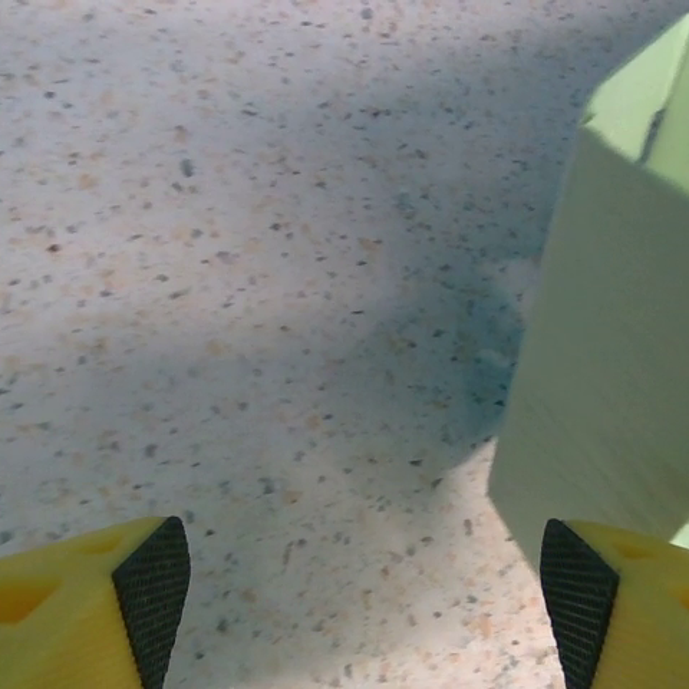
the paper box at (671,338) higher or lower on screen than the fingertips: Higher.
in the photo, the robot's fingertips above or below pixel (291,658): Above.
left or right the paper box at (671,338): Right.
